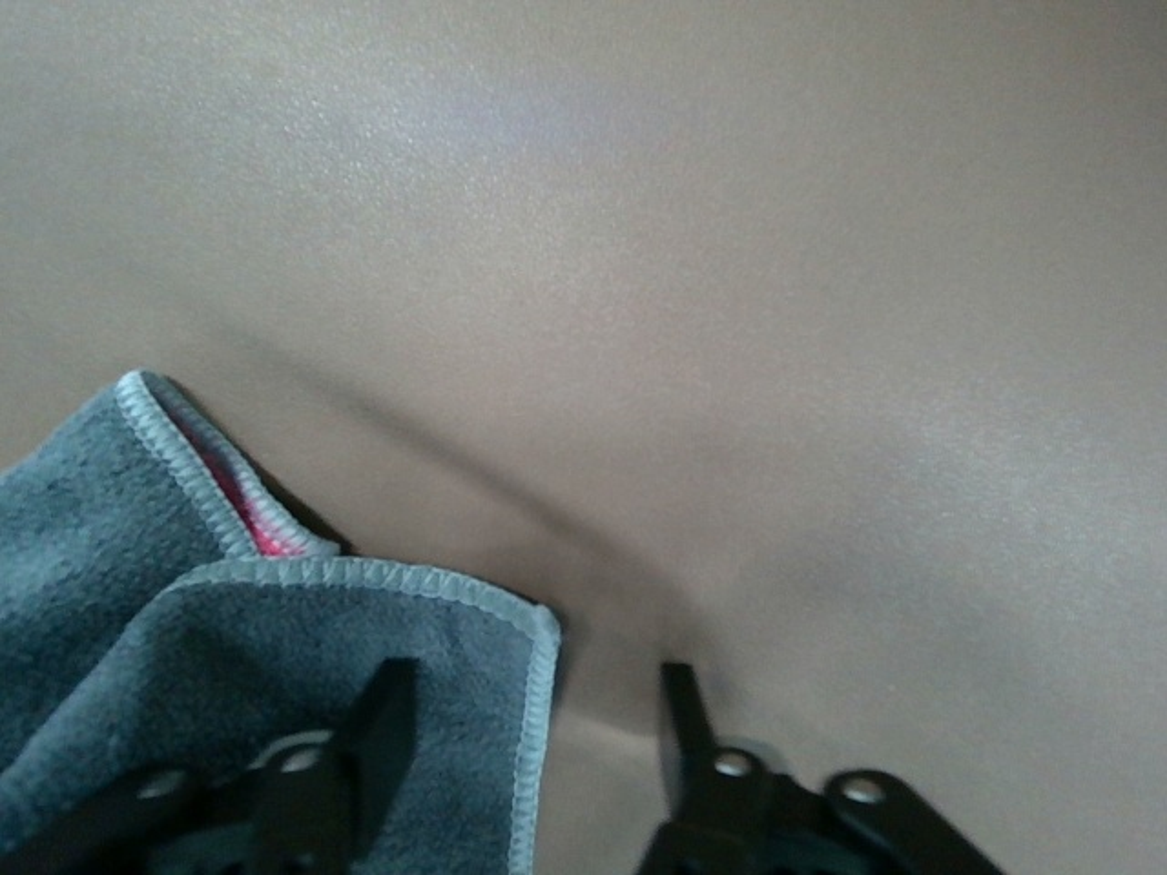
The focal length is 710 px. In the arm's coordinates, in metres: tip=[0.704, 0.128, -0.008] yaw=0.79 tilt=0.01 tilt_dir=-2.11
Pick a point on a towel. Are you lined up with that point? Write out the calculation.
Towel: pixel (239, 677)
Spot straight below the gripper: (541, 697)
Offset right in the picture ≈ -0.054 m
Offset up in the picture ≈ 0.019 m
Picture right, in the arm's axes = (cos(yaw), sin(yaw)) = (cos(0.79), sin(0.79)) = (0.704, 0.710)
Picture up, in the arm's axes = (-sin(yaw), cos(yaw)) = (-0.710, 0.704)
Move = offset right × picture right + offset up × picture up = -0.054 × (0.704, 0.710) + 0.019 × (-0.710, 0.704) = (-0.052, -0.025) m
New position = tip + move = (0.704, 0.128) + (-0.052, -0.025) = (0.652, 0.103) m
Distance to move = √((-0.052)² + (-0.025)²) = 0.058 m
Lined up (within 0.02 m)? 0.058 ≥ 0.02, so no
